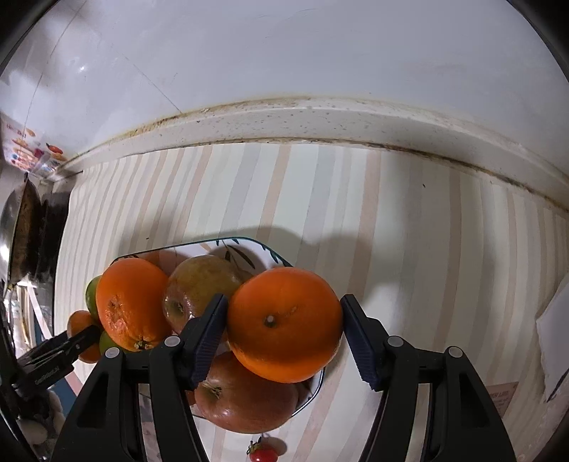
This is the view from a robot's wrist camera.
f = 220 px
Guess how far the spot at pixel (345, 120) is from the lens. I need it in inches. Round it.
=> 6
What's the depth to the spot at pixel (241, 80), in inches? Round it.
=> 6
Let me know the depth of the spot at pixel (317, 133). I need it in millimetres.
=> 188
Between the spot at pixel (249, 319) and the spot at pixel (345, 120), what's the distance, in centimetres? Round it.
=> 17
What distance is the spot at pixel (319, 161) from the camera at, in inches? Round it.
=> 7
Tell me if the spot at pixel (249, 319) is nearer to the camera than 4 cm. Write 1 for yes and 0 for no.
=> 0
